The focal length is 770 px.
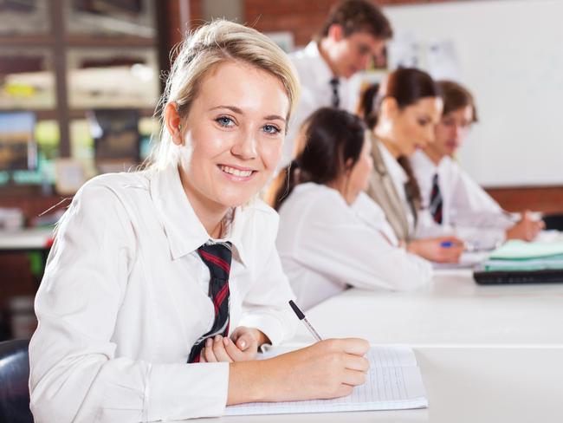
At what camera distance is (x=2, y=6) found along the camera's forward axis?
5352 mm

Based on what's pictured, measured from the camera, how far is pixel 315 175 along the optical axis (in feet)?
7.74

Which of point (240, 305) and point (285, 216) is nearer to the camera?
point (240, 305)

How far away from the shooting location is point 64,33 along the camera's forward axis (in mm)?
5391

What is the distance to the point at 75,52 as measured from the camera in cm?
541

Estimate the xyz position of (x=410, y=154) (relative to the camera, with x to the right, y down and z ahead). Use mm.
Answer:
(527, -233, 3141)

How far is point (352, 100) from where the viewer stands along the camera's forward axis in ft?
12.3

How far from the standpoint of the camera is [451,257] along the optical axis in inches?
97.3

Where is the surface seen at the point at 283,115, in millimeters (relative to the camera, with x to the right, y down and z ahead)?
(4, -165, 1320)

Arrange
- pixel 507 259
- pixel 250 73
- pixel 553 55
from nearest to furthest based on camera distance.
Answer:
pixel 250 73 → pixel 507 259 → pixel 553 55

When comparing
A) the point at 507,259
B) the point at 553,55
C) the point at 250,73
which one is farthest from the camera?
the point at 553,55

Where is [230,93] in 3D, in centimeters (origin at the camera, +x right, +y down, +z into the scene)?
(-8, -20, 127)

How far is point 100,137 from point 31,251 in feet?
5.46

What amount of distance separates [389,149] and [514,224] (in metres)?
0.70

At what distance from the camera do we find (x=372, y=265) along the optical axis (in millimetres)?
2127

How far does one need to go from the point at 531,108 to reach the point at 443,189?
1536 millimetres

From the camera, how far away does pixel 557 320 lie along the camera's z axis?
160 cm

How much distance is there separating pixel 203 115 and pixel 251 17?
159 inches

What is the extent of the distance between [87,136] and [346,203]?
350 centimetres

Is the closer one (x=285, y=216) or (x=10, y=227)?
(x=285, y=216)

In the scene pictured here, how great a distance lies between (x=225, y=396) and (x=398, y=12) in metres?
4.37

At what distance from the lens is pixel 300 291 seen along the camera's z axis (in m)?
2.19

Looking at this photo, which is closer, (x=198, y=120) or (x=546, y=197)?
(x=198, y=120)
